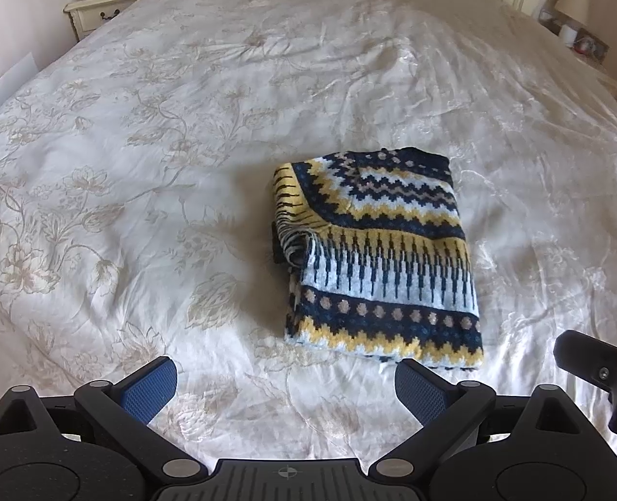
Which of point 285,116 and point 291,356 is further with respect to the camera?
point 285,116

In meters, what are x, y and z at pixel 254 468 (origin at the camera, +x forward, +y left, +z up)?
(0.058, 0.010, -0.041)

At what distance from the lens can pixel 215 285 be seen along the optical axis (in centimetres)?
33.9

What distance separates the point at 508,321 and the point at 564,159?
1.194 ft

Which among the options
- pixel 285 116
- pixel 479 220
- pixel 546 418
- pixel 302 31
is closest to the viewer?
pixel 546 418

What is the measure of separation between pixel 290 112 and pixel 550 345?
0.478 meters

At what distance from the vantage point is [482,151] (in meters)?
0.518

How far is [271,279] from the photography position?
34.9 cm

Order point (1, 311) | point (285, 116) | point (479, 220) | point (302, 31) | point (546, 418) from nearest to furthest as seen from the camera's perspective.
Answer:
point (546, 418) < point (1, 311) < point (479, 220) < point (285, 116) < point (302, 31)

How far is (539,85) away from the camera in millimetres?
745

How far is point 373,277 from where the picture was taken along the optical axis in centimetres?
32.7

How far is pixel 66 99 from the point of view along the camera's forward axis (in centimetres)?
50.3

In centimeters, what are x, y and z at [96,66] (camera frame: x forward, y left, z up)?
(58.6, 43.4, 40.0)

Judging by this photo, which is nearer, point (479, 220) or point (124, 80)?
point (479, 220)

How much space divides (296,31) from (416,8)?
554mm

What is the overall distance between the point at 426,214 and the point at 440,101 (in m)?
0.331

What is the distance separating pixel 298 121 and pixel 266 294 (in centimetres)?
29.2

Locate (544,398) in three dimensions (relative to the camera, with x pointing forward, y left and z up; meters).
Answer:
(0.078, -0.066, -0.039)

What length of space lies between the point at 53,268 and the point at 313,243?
291 millimetres

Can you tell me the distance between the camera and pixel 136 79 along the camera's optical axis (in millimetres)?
564

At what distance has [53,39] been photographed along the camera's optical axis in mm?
1214

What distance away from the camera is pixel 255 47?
2.141 feet

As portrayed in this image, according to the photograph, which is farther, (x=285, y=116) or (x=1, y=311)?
(x=285, y=116)
